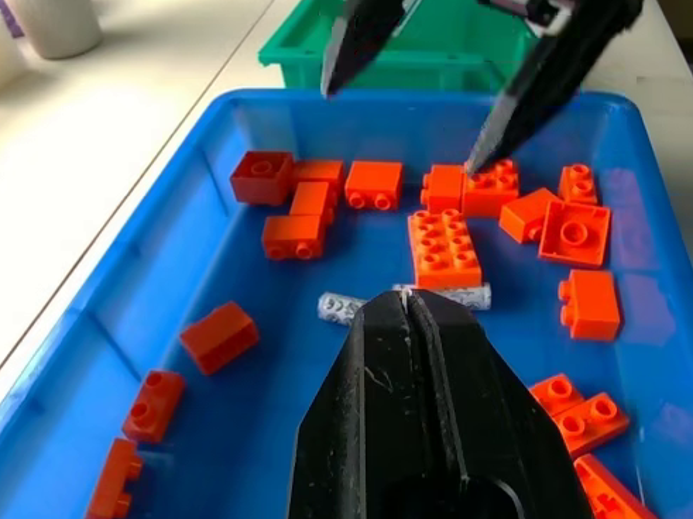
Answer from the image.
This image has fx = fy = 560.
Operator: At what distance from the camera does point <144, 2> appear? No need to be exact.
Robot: The camera is 625 millimetres from point <144, 2>.
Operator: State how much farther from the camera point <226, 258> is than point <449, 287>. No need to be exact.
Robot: About 48 millimetres further away.
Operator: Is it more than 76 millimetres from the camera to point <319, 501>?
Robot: No
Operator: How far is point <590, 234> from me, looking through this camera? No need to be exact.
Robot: The camera is 267 millimetres from point <590, 234>.
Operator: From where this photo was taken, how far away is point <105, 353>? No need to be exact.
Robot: About 216 millimetres.
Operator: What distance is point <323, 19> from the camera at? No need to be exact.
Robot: Close to 410 millimetres.
